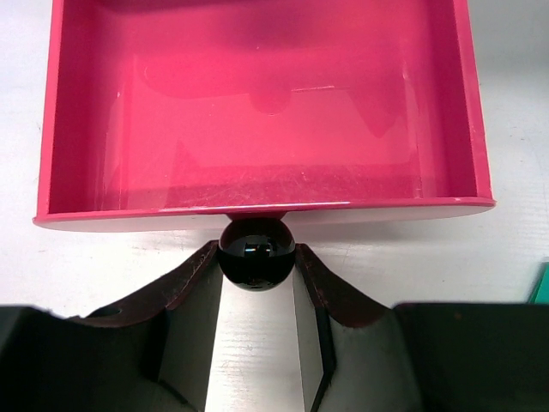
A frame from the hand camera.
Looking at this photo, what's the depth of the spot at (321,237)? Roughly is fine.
224 mm.
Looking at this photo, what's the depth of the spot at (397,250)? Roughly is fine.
218 mm.
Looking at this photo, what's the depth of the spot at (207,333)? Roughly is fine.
111 mm.
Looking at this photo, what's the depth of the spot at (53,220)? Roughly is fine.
125 mm.
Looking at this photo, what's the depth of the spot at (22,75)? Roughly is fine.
265 mm.
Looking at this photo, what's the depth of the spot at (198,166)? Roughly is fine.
178 mm.
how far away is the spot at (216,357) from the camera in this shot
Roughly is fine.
220 mm.
